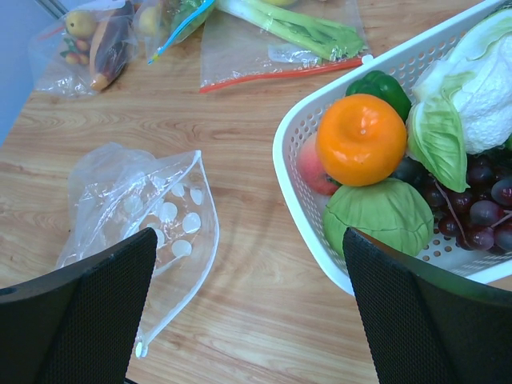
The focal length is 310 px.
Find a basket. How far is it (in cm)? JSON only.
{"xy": [288, 176], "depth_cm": 32.4}
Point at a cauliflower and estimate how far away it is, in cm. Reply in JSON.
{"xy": [480, 80], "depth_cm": 21.8}
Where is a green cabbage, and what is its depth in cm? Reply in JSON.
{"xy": [376, 214], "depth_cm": 26.6}
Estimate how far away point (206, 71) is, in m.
0.496
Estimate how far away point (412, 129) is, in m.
0.254
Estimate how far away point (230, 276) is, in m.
0.398
